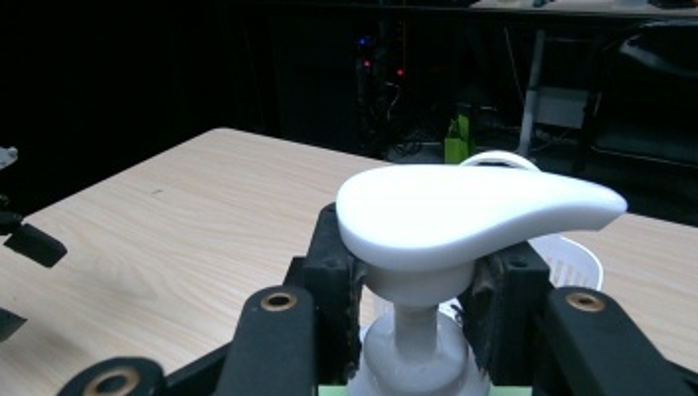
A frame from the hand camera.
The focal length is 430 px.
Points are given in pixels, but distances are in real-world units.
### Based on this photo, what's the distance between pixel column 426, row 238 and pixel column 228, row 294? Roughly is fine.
0.39 meters

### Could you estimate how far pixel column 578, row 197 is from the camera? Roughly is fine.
Close to 0.08 meters.

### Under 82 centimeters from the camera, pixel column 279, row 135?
No.

